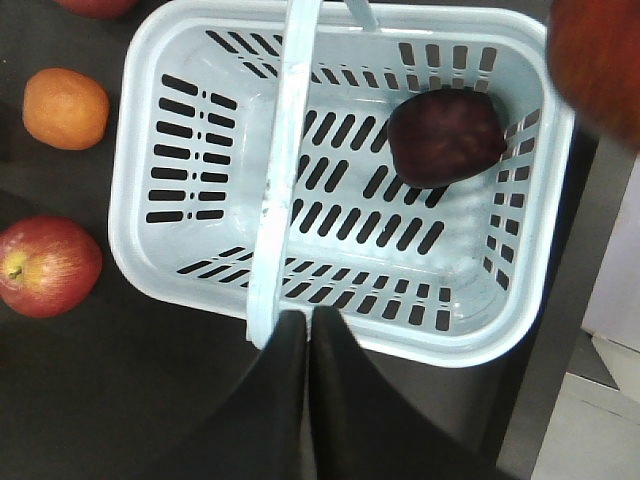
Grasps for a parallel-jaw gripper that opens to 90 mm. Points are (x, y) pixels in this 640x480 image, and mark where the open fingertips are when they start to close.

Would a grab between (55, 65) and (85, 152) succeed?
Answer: Yes

